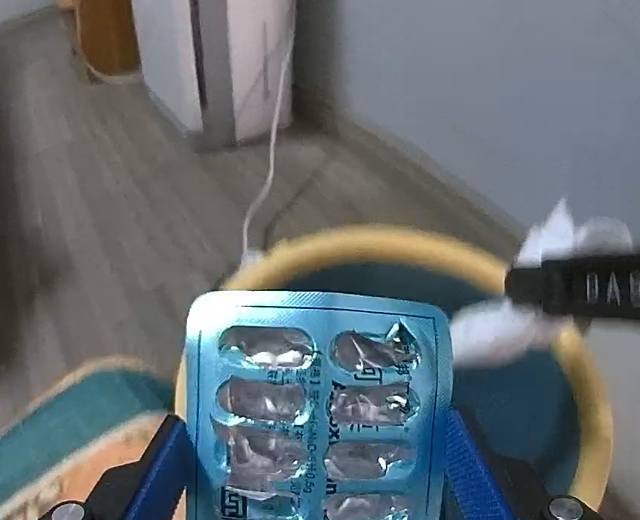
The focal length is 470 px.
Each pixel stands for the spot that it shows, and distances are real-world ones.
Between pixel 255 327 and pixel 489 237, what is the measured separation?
64.8cm

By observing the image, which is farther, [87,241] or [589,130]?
[87,241]

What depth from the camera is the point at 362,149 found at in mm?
892

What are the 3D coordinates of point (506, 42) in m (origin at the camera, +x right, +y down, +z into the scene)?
(0.248, -0.299, 0.543)

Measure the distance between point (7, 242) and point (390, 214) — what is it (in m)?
0.698

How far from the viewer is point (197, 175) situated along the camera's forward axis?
86.1cm

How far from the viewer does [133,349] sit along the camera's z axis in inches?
22.34

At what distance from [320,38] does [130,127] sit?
1.608ft

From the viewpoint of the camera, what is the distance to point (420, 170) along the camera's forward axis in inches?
30.87

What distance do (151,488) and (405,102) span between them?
0.774 meters

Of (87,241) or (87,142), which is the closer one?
(87,241)

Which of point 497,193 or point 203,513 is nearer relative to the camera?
point 203,513

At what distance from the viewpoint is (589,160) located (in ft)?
1.671

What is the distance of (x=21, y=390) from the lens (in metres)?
0.507

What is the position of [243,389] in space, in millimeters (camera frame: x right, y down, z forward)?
(-19, 32, 110)

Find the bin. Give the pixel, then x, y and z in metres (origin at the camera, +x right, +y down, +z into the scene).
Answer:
(381, 243), at (0.044, -0.012, 0.331)

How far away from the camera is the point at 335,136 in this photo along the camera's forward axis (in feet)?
3.106

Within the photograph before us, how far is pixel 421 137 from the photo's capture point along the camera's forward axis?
76.4cm
